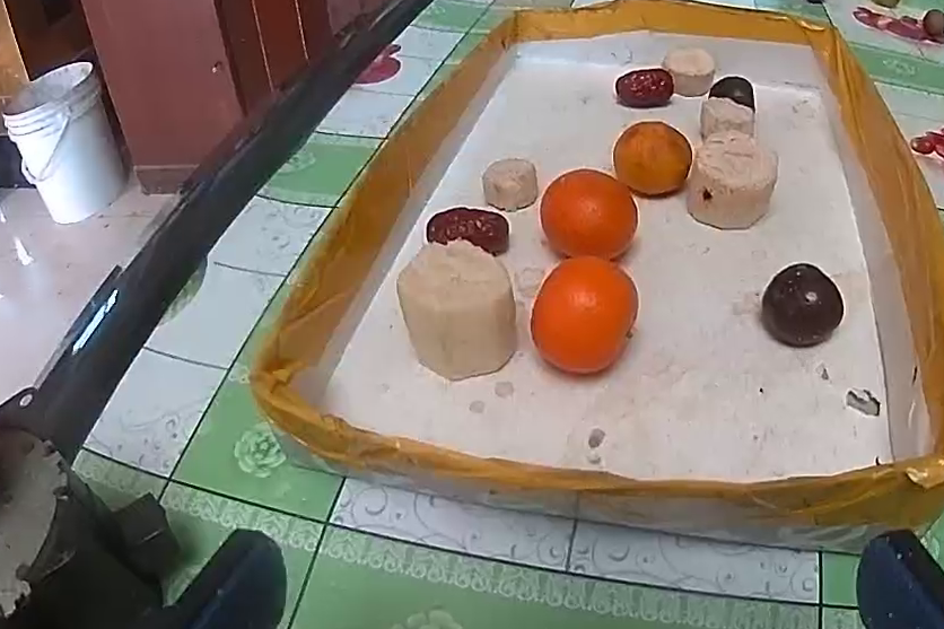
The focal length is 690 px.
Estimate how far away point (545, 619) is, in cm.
16.3
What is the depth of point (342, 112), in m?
0.343
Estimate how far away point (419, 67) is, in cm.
38.1
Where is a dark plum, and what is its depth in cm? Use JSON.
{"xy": [803, 303], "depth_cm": 21.3}
